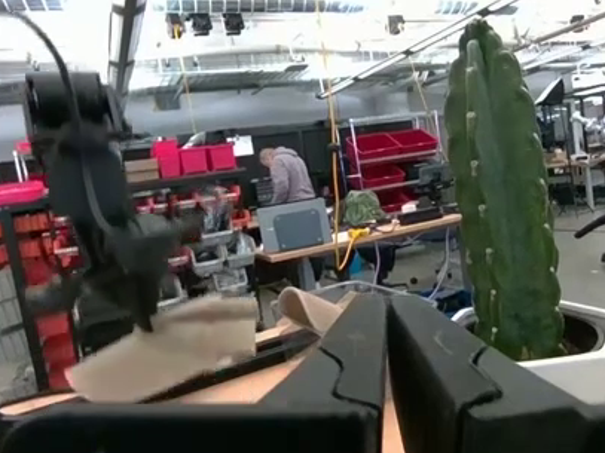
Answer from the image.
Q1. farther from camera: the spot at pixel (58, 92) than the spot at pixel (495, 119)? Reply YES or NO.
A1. YES.

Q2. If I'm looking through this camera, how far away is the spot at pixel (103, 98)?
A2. It's 47.4 cm away.

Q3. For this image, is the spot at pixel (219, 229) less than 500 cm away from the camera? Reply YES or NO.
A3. YES.

